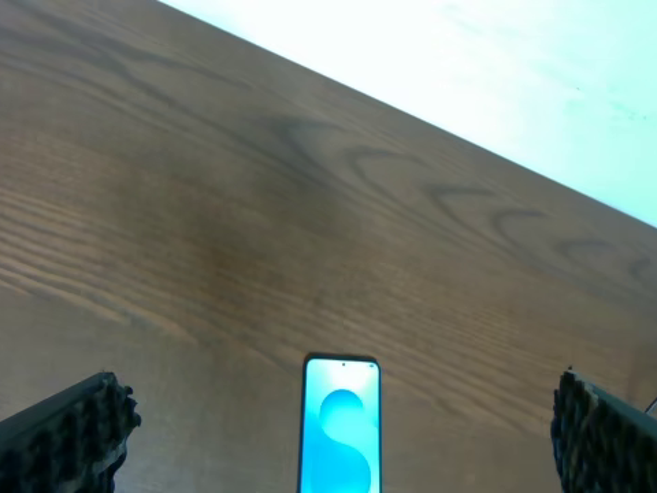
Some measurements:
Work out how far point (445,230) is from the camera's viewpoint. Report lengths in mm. 525 mm
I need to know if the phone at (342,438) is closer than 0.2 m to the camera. no
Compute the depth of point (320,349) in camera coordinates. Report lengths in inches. 16.8 in
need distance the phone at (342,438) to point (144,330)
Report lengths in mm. 196 mm
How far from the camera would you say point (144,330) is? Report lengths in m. 0.383 m
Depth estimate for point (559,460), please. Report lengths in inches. 3.6 in
